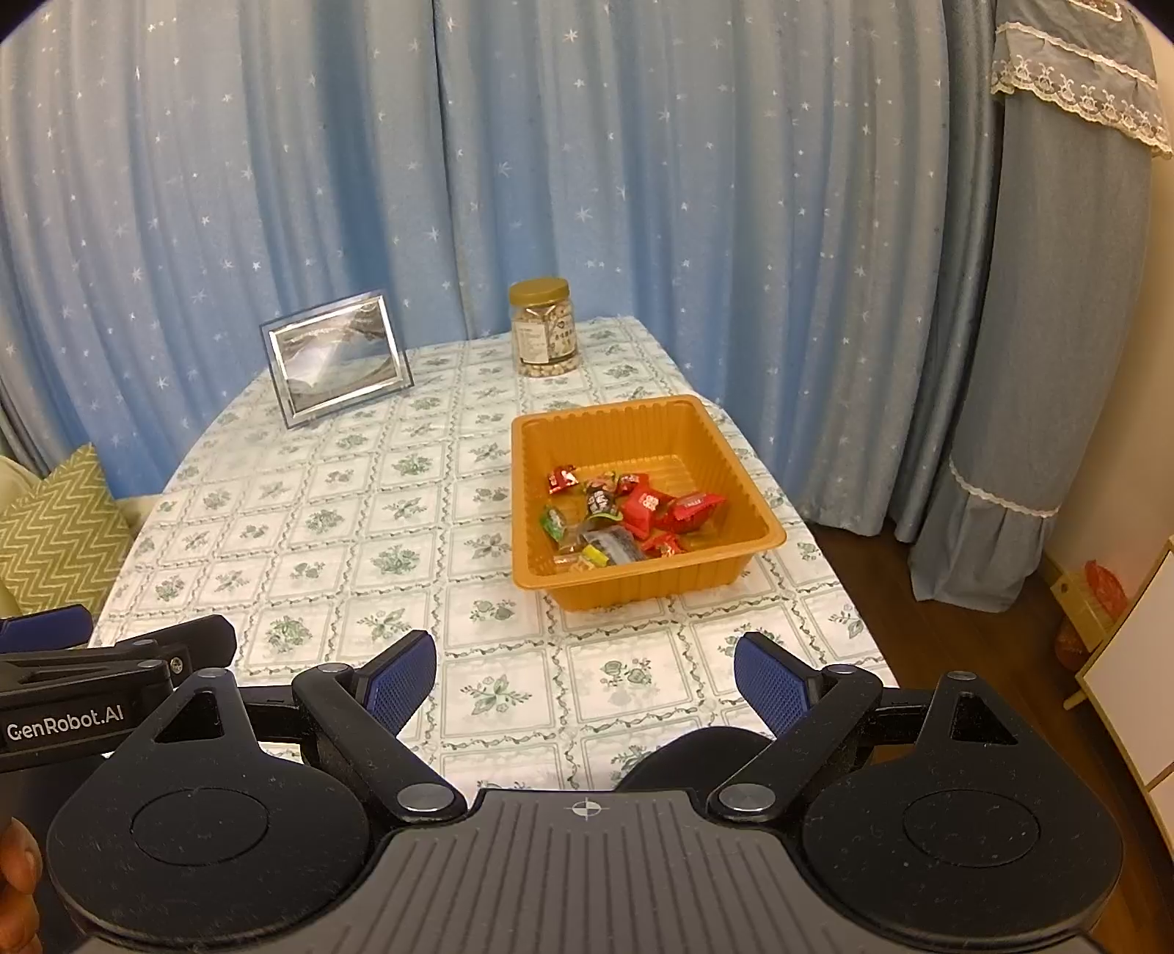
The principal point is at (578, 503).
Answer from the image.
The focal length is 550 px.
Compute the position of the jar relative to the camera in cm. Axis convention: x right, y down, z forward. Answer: (-6.1, -25.8, 81.4)
